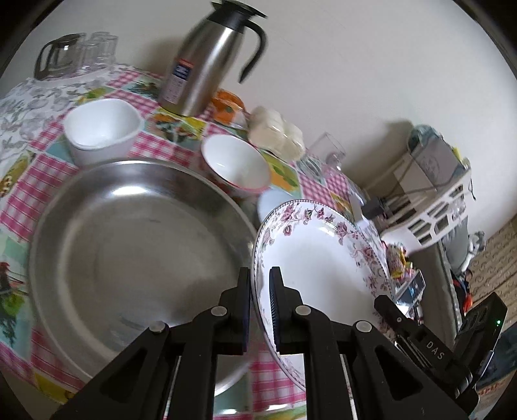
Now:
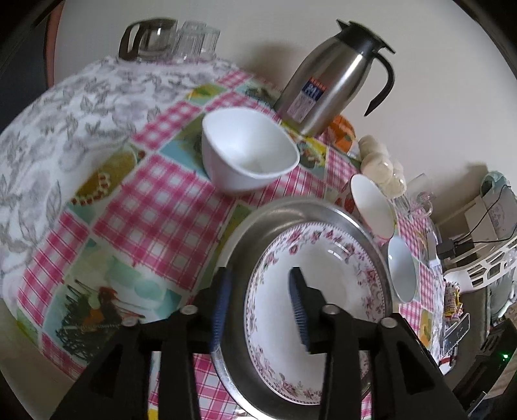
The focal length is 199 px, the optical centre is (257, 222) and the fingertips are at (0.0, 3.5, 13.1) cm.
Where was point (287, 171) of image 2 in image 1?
[125, 139]
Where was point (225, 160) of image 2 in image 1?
[75, 144]
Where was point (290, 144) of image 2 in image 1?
[137, 118]
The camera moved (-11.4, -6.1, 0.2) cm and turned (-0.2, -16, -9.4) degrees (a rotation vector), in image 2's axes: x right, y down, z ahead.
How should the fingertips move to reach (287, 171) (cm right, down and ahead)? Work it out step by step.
Match in image 1: (125, 139)
Lens distortion: too large to triangulate
Estimated depth ~ 20.4 cm
Right of the camera ~ 3.1 cm
Down from the camera ~ -5.4 cm
From the fingertips = (right, down, depth) - fingertips = (3.1, -5.4, 20.4) - (0.0, 3.5, 13.1) = (3.1, -8.9, 7.3) cm
Would the fingertips close on that exact spot? no
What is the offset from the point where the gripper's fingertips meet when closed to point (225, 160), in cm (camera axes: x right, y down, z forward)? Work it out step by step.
Match in image 1: (75, 144)
Lens distortion: too large to triangulate
Estimated depth ~ 17.5 cm
Right of the camera ~ -3.0 cm
Down from the camera ~ -5.7 cm
From the fingertips = (right, down, depth) - fingertips = (-3.0, -5.7, 17.5) - (0.0, 3.5, 13.1) = (-3.0, -9.2, 4.4) cm
Would the fingertips close on that exact spot? no
